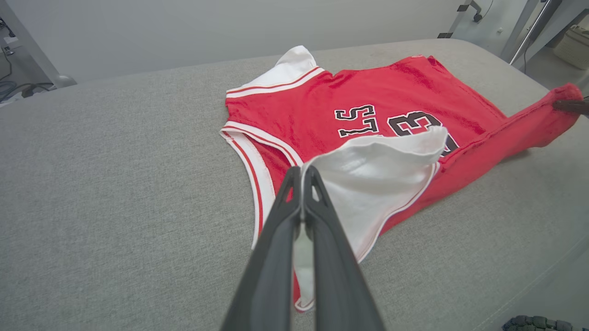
[request] How far does the camera sit from the point at 299,31? Roughly is fine. Tell me briefly.
[reply] Roughly 0.62 m from the viewpoint.
[request] Given the point at 149,50 and the point at 399,311, return the one closer to the camera. Tell me briefly.
[reply] Going with the point at 399,311.
[request] How far does the point at 110,19 lie from the point of view of this shot? Roughly is fine. Tell me briefly.
[reply] It's 0.48 m away.
[request] how far apart the point at 399,311 and the point at 110,19
Roughly is fine. Tell me briefly.
[reply] I'd say 0.73 m.
